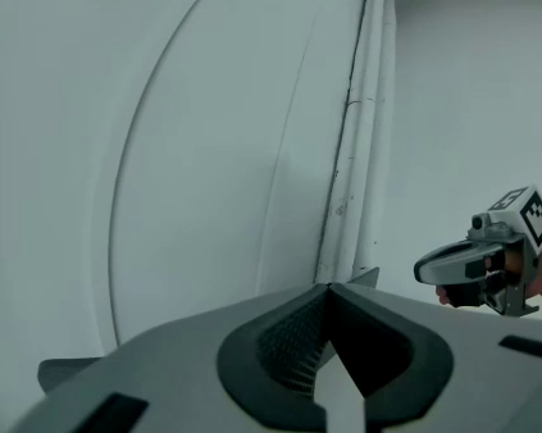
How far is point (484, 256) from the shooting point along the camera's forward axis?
0.400ft

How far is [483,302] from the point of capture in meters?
0.148

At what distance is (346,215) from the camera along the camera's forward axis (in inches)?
22.26

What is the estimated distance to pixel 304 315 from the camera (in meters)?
0.080

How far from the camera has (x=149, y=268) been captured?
349mm

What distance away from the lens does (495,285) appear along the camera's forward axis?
0.133 metres

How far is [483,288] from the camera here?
0.476 ft
